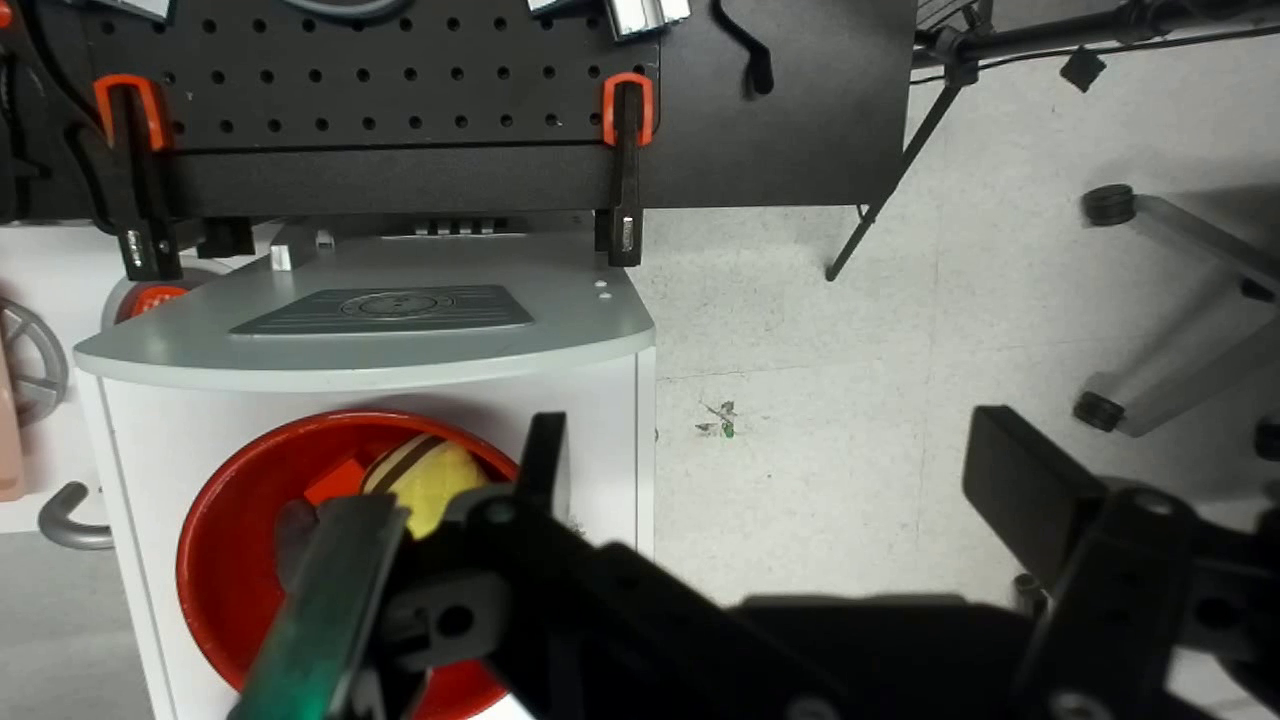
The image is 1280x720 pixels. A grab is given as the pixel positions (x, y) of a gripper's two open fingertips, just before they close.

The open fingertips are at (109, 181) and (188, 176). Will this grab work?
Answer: Yes

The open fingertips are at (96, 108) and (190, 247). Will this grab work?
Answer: No

